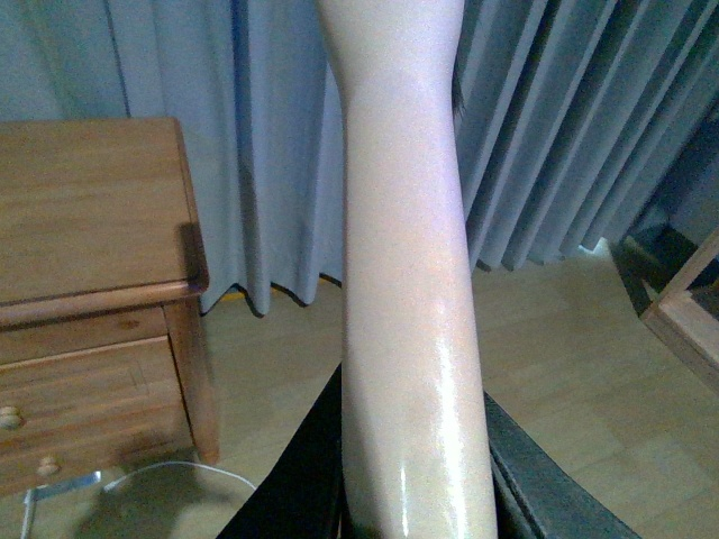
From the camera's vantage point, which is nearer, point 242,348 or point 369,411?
point 369,411

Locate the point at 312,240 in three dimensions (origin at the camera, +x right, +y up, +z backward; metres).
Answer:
(-0.101, 0.073, -0.983)

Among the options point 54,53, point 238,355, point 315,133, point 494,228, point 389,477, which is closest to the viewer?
point 389,477

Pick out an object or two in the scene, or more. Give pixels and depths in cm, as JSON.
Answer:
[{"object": "smooth beige handle", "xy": [404, 225], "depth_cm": 7.9}]

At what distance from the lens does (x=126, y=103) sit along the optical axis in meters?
0.684

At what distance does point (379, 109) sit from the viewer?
3.45 inches

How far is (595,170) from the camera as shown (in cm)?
119.6

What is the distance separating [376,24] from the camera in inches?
3.56

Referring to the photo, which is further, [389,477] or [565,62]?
[565,62]

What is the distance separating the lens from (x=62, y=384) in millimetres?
504

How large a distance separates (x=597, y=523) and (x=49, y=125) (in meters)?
0.810

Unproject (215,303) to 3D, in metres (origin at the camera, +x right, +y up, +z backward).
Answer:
(-0.355, -0.073, -1.103)

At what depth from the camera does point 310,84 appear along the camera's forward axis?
77.0cm

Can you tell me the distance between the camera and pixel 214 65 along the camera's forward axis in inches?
28.59

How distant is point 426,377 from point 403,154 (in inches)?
1.61

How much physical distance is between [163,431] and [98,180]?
358 mm

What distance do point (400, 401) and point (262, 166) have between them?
2.683 feet

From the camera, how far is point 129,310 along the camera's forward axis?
470 mm
